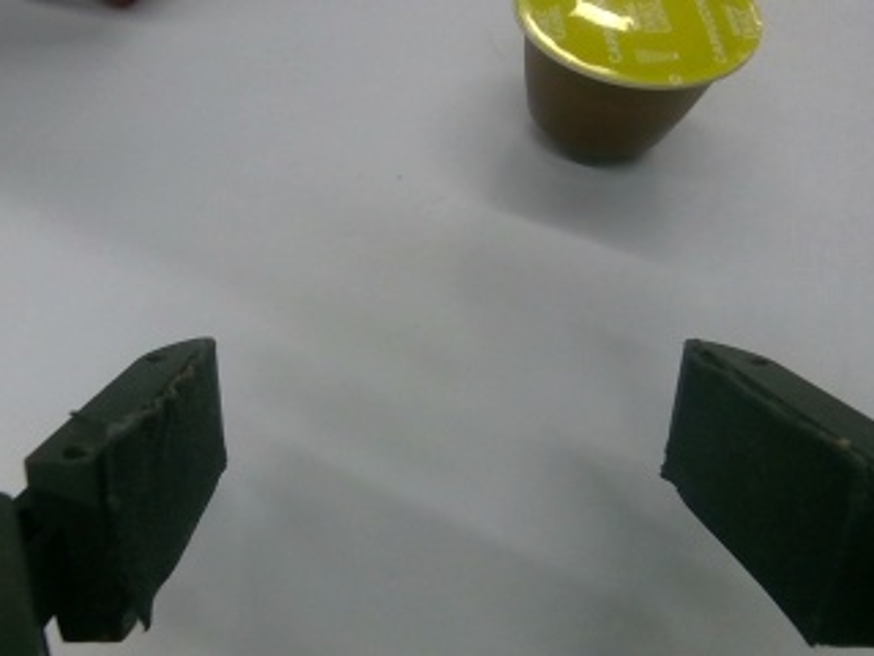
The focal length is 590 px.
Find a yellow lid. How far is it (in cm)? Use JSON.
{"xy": [645, 45], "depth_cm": 12.3}
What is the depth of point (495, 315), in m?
0.13
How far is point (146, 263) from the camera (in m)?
0.14
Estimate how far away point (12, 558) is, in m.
0.05
